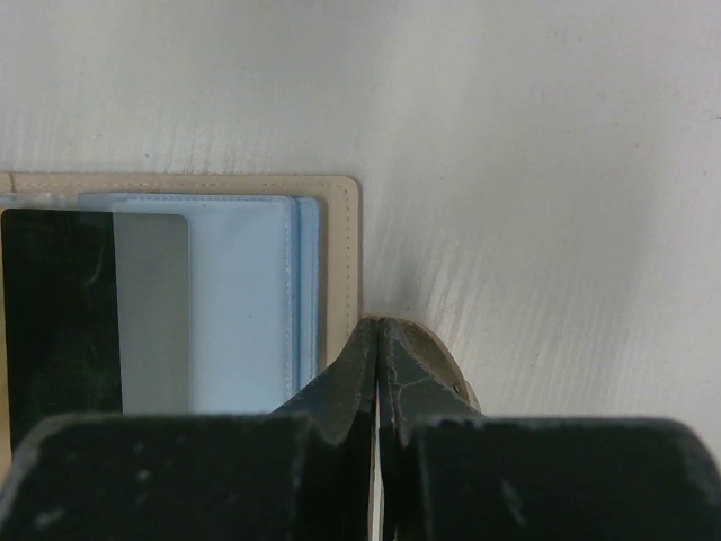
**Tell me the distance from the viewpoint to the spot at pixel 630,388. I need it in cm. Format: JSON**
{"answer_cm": 15.8}

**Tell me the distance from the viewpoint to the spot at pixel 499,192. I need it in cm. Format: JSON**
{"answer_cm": 15.0}

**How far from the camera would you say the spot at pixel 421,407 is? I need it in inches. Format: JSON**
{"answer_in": 3.2}

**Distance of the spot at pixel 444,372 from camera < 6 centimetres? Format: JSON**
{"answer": false}

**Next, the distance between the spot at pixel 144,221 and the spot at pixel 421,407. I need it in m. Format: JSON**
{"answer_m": 0.102}

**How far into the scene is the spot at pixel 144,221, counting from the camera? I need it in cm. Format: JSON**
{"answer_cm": 14.3}

